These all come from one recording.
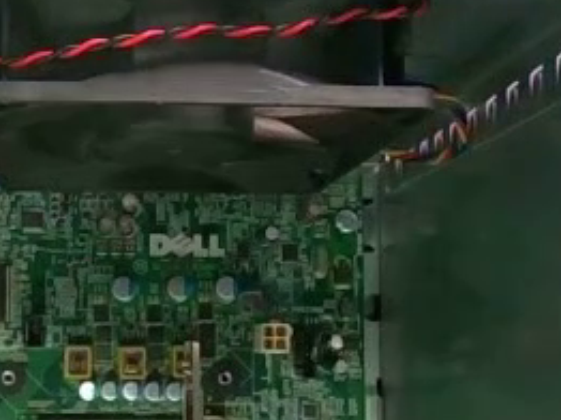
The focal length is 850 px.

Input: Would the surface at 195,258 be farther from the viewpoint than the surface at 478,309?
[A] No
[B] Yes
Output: [B] Yes
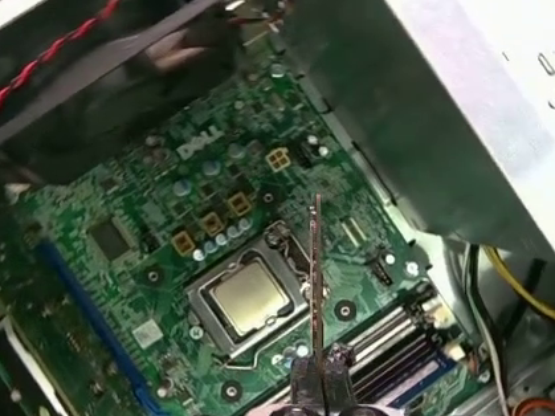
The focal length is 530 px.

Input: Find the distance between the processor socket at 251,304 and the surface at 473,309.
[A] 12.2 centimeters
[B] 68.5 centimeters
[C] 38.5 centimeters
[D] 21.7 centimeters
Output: [A] 12.2 centimeters
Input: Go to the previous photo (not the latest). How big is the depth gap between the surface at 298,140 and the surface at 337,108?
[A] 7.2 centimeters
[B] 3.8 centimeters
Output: [B] 3.8 centimeters
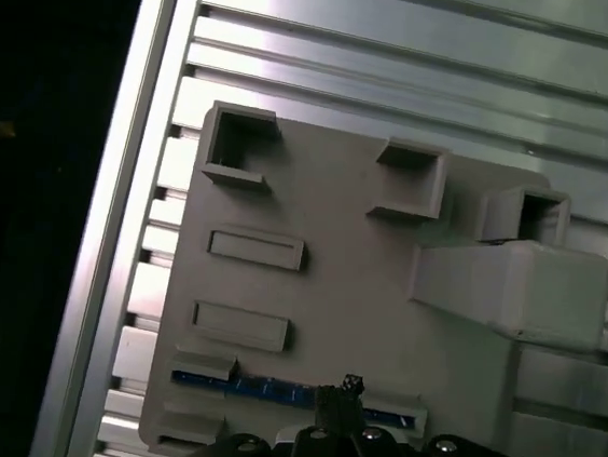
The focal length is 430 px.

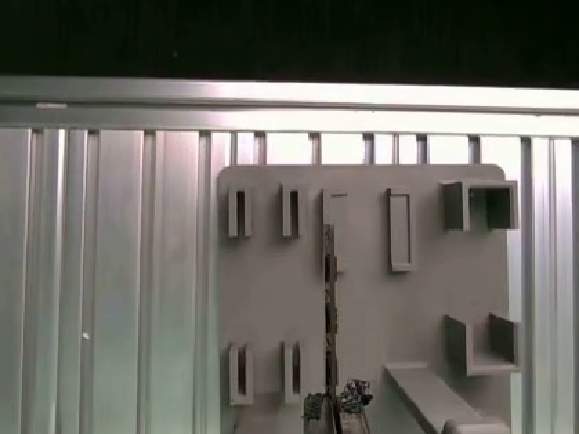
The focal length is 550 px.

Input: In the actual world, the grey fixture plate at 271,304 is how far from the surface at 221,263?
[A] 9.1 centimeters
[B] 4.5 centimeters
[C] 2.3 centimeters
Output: [B] 4.5 centimeters
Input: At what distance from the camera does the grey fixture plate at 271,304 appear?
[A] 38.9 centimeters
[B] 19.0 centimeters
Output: [A] 38.9 centimeters
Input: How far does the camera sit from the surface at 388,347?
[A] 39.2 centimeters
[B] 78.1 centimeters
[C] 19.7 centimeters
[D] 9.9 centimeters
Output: [A] 39.2 centimeters
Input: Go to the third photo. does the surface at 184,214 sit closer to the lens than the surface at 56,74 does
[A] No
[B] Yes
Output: [B] Yes
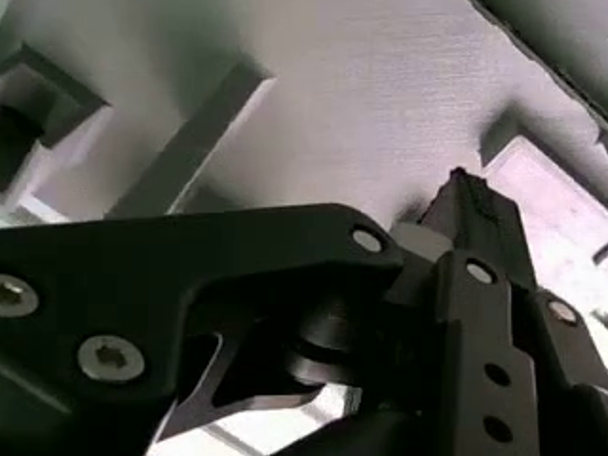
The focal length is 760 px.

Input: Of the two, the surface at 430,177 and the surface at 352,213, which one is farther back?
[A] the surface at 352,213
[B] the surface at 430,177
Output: [B] the surface at 430,177
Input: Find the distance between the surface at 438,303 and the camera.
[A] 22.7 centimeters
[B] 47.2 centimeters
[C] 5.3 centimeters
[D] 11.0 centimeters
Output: [D] 11.0 centimeters
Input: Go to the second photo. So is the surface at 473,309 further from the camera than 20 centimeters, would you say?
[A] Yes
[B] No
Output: [A] Yes
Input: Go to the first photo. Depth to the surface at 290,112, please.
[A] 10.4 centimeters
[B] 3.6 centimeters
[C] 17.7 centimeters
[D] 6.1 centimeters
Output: [C] 17.7 centimeters
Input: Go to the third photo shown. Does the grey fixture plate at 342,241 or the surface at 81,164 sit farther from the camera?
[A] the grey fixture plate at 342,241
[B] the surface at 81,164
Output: [B] the surface at 81,164
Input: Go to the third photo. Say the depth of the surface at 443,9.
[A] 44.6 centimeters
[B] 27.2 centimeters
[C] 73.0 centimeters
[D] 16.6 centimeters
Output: [B] 27.2 centimeters
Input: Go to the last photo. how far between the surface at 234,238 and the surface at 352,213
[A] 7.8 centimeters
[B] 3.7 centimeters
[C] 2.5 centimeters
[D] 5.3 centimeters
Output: [C] 2.5 centimeters
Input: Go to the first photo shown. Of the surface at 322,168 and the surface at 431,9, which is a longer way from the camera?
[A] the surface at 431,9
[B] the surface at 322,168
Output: [B] the surface at 322,168
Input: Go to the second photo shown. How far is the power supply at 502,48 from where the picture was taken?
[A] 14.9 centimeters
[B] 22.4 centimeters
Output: [A] 14.9 centimeters
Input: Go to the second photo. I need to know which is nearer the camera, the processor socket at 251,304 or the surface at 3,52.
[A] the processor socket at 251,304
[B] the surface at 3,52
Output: [B] the surface at 3,52
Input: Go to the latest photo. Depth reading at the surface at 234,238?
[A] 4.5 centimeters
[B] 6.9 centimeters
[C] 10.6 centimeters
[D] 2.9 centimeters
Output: [C] 10.6 centimeters
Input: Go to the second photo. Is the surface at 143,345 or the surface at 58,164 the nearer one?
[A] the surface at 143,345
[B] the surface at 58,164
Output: [B] the surface at 58,164
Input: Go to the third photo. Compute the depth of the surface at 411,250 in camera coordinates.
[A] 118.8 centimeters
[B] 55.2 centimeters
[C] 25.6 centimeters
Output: [C] 25.6 centimeters
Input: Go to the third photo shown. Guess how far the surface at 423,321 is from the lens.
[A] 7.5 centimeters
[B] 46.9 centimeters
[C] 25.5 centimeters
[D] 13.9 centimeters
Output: [C] 25.5 centimeters
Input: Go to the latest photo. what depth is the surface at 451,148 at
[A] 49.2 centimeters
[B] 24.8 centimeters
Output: [B] 24.8 centimeters
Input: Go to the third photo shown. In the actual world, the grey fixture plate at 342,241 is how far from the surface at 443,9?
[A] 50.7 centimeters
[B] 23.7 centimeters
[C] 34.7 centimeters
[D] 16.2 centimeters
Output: [D] 16.2 centimeters
